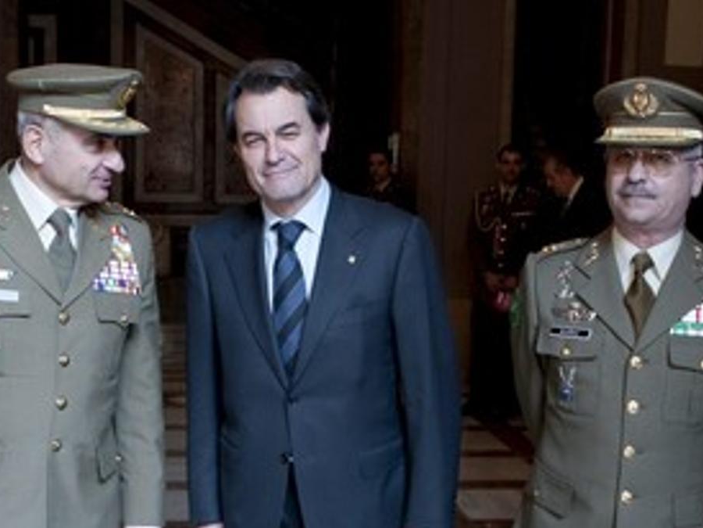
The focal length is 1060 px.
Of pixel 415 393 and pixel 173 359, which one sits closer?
pixel 415 393

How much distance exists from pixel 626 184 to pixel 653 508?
62 centimetres

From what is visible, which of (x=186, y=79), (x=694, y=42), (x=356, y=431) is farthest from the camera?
(x=186, y=79)

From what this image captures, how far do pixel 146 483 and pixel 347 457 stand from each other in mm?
441

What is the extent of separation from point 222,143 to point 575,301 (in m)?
11.0

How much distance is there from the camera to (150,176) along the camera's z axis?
12613 mm

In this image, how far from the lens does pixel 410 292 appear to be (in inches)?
78.6

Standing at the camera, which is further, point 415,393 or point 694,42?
point 694,42

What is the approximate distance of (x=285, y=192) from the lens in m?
1.90

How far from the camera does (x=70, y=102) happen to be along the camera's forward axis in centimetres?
199

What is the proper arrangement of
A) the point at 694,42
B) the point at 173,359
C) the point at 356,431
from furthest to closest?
1. the point at 173,359
2. the point at 694,42
3. the point at 356,431

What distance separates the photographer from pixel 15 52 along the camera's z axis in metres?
6.55

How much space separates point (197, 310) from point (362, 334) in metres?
0.33

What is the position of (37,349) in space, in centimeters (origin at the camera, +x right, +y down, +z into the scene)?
(-59, 16, 199)

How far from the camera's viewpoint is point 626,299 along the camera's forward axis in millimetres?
2113

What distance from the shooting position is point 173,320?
947cm

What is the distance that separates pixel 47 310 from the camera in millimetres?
2007

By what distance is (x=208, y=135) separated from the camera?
1283cm

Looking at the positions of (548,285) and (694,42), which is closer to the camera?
(548,285)

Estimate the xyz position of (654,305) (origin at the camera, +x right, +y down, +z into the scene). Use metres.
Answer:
(0.59, 0.08, 2.08)

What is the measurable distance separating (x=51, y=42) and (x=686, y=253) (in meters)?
11.2

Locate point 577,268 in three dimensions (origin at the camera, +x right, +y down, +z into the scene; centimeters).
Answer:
(46, 1, 218)

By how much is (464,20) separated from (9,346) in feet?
16.9
